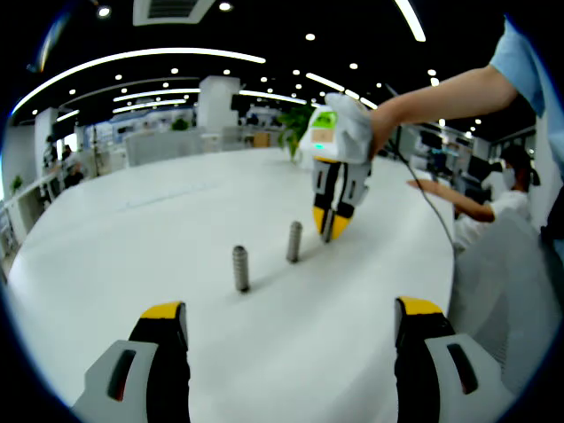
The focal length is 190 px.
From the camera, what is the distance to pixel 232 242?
10.88 inches

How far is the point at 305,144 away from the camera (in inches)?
7.61

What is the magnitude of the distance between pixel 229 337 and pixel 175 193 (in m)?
0.411

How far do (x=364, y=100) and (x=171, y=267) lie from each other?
250.97 inches

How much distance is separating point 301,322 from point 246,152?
3.480 feet

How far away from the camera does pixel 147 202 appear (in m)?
0.382

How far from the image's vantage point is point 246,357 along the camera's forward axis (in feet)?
0.403

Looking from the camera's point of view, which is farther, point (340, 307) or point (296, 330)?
point (340, 307)

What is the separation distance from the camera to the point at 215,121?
14.066ft

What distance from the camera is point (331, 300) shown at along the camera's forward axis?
188 millimetres

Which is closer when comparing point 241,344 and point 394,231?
point 241,344

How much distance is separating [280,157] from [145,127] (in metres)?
5.627

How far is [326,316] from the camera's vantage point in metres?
0.168

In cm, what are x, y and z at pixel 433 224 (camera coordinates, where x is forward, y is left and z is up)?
(37.2, -38.9, -3.2)

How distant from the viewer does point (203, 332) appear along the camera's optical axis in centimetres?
13.9

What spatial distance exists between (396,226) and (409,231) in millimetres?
31

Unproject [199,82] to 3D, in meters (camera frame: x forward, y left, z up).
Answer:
(4.215, 2.474, 3.823)

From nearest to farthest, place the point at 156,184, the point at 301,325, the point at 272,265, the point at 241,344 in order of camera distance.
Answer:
the point at 241,344, the point at 301,325, the point at 272,265, the point at 156,184

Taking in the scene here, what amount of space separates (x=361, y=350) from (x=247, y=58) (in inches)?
197.23

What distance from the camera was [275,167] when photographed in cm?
74.1

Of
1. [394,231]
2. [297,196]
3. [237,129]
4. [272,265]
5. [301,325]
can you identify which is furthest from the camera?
[237,129]

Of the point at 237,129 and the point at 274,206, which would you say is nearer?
the point at 274,206

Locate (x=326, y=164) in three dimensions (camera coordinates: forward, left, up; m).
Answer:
(0.250, -0.061, 0.065)
